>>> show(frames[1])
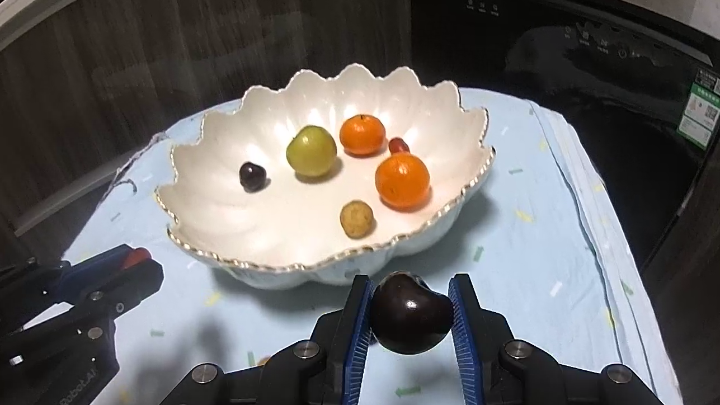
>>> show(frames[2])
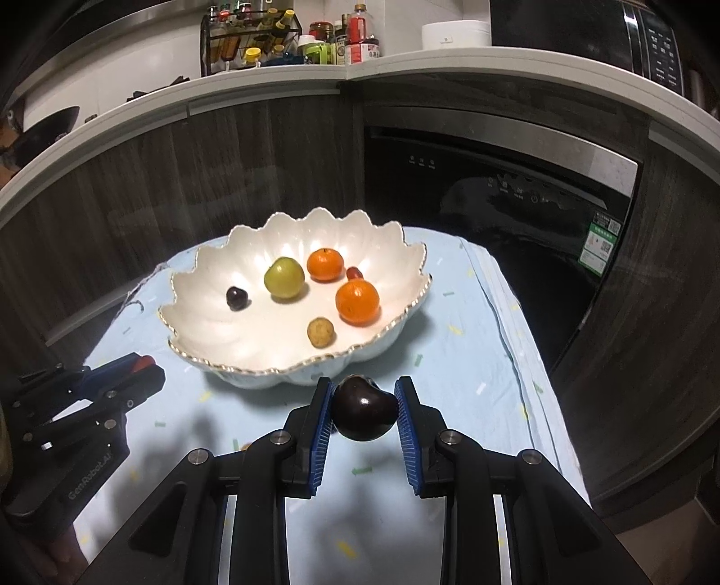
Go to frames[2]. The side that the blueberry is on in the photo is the left.
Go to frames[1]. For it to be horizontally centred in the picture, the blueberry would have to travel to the right.
